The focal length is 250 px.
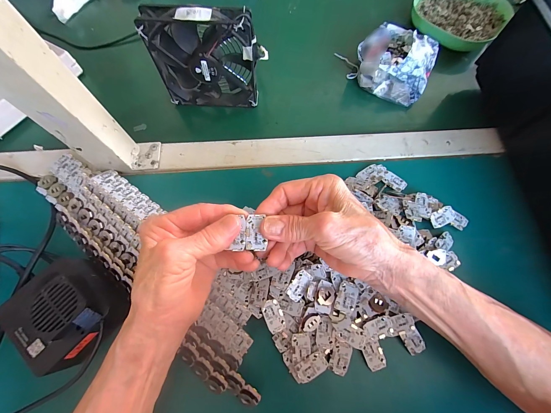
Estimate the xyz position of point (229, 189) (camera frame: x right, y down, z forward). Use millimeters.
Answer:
(-61, -23, 330)

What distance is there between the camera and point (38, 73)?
190mm

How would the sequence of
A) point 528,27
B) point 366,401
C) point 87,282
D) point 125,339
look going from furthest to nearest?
point 366,401 > point 528,27 > point 87,282 > point 125,339

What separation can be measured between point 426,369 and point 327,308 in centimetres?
20.2

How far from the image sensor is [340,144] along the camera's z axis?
330 millimetres

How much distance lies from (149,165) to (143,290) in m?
0.19

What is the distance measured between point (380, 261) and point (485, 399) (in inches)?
9.09

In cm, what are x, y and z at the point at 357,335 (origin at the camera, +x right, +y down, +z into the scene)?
(7.8, 12.2, 23.4)

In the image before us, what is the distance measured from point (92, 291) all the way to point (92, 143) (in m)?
0.15

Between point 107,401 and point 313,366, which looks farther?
point 313,366

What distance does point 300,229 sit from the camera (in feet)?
0.63

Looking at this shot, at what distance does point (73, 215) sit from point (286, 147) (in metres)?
0.26

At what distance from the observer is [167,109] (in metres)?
0.45

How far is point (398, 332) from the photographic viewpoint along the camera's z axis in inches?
9.49

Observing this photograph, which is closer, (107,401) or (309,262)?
(107,401)

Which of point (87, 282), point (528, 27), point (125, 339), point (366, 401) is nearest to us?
point (125, 339)

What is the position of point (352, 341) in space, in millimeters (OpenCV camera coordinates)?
(72, 127, 233)

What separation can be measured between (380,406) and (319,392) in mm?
100

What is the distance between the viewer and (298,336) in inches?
9.25

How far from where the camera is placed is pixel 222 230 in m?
0.19

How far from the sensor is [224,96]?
35.7cm

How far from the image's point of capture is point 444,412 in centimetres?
29.7

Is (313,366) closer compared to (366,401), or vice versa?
(313,366)
